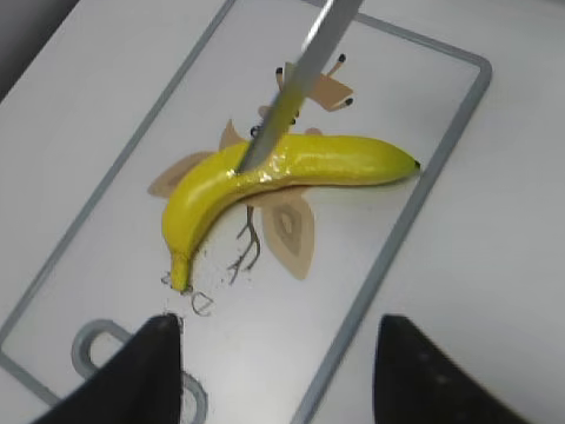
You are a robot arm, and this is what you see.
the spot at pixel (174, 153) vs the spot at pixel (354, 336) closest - The spot at pixel (354, 336).
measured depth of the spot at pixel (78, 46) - 48.6 cm.
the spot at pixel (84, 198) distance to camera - 44.2 cm.
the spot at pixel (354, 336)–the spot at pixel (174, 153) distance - 18.9 cm.
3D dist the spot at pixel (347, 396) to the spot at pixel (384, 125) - 18.4 cm.
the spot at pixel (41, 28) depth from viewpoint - 54.1 cm.
